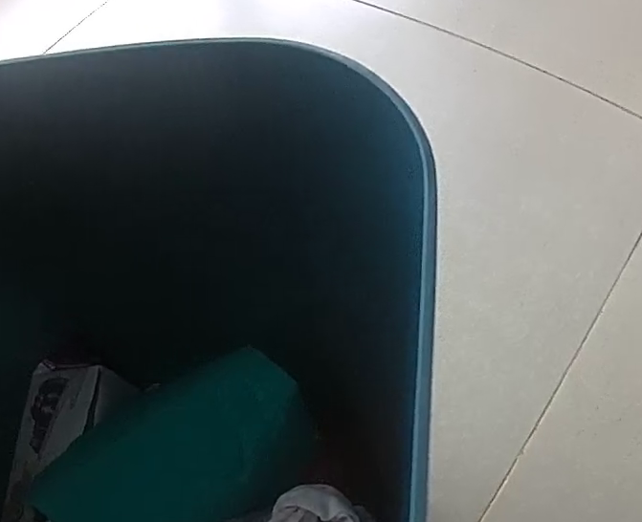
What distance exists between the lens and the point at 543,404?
16.98 inches

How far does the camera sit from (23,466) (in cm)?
29.8

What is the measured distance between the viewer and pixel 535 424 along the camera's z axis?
1.394 feet

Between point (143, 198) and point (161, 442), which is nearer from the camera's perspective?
point (143, 198)

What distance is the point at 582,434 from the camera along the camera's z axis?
0.417 metres

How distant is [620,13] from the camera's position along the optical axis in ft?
2.180

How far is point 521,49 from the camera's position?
2.069ft

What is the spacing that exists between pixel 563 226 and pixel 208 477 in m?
0.343

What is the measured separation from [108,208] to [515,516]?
30.0cm

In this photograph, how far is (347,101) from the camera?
16.3 centimetres

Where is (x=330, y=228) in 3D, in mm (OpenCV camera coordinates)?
(3, -9, 201)

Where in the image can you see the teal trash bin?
(422, 374)

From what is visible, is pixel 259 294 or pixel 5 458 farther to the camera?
pixel 5 458

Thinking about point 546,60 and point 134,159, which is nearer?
point 134,159

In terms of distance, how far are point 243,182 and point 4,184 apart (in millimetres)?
85

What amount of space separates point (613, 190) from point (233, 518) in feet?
1.315

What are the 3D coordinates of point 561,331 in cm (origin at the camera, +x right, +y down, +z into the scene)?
(16.2, 4.4, 46.0)

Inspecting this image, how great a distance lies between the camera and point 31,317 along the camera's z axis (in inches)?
11.06
